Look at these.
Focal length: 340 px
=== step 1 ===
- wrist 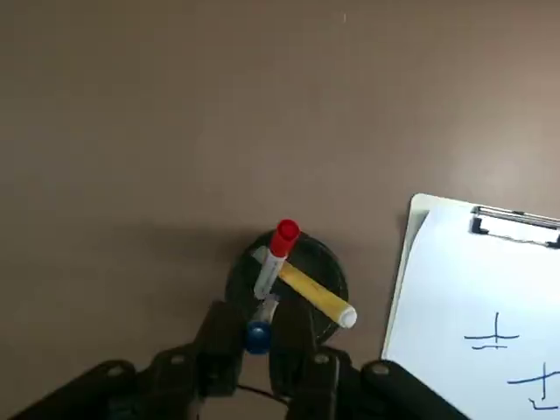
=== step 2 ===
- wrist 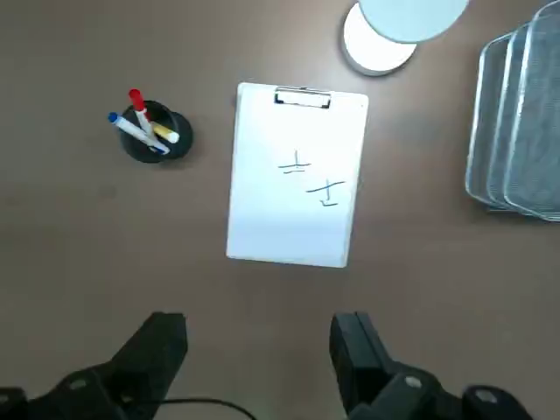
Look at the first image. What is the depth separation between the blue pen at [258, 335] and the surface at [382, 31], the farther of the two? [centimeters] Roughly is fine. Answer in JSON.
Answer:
{"answer_cm": 21}
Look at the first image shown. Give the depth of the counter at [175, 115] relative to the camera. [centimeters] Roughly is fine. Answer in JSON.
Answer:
{"answer_cm": 34}
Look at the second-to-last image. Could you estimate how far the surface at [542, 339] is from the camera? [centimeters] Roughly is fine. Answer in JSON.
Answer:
{"answer_cm": 35}
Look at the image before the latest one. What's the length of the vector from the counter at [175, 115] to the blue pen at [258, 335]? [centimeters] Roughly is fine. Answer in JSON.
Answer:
{"answer_cm": 27}
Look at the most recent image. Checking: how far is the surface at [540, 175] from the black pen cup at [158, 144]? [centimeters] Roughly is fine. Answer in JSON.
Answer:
{"answer_cm": 59}
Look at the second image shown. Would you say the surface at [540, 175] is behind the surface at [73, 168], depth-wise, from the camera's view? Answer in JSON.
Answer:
{"answer": false}
